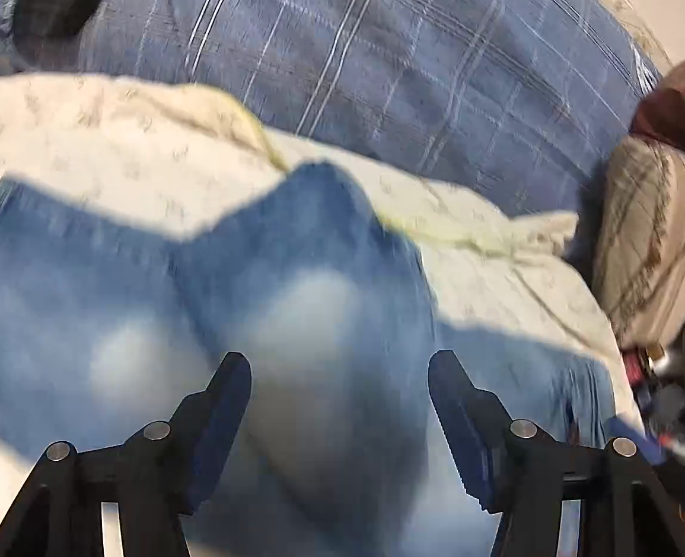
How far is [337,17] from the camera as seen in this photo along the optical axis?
28.4cm

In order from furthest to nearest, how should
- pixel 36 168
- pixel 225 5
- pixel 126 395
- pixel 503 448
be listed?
pixel 225 5 > pixel 36 168 > pixel 126 395 > pixel 503 448

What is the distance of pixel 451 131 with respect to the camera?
0.356 metres

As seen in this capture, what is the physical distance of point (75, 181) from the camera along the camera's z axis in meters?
0.213

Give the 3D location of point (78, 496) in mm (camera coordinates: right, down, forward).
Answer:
(-56, 47, 54)

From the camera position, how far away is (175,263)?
0.625 ft

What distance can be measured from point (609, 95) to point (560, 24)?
127 mm

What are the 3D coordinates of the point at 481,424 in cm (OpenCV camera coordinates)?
(3.4, 3.5, 8.0)

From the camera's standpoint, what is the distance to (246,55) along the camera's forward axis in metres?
0.291

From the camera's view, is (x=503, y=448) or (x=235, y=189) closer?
(x=503, y=448)

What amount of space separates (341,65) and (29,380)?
0.346 metres

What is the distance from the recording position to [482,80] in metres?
0.330

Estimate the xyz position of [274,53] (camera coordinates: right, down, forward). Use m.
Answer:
(-0.063, -0.208, 0.294)

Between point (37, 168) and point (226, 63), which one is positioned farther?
point (226, 63)

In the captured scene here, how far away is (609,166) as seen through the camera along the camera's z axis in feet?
1.318

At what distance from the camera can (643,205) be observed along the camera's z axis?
1.128 ft

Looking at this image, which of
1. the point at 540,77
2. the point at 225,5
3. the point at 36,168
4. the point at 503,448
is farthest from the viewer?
the point at 540,77

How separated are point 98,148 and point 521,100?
423mm

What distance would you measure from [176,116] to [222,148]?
0.178 ft

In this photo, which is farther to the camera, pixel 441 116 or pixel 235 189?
pixel 441 116

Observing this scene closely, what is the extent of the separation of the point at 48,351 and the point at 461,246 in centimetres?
36.0

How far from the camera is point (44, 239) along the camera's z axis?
159 mm

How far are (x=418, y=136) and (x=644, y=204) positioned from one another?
12.06 inches
